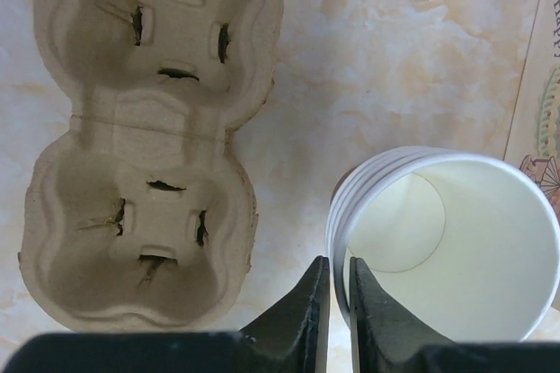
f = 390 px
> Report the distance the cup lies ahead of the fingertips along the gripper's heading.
about 3 inches
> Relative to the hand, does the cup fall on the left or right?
right
